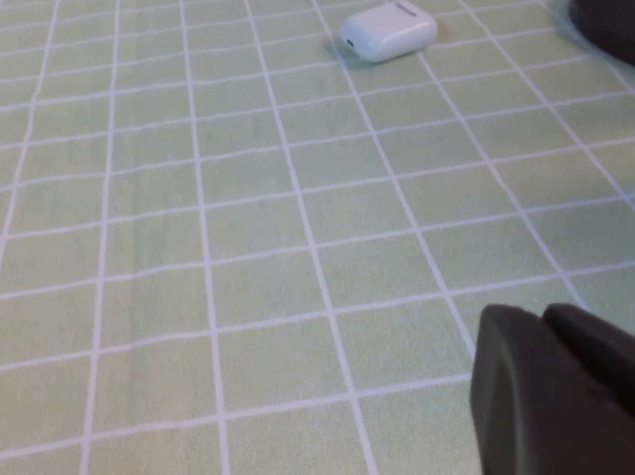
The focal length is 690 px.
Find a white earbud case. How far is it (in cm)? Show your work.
Pixel: (389, 31)
Endpoints: (346, 45), (432, 16)
Size in pixels = √((432 − 346)² + (45 − 16)²) = 91 px
True size ≈ 5.5 cm
Distance = focal length × true size ÷ size in pixels = 690 × 5.5 ÷ 91 = 41.7 cm
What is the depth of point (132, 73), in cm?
45.3
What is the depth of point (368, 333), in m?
0.276
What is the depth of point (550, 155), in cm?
34.7
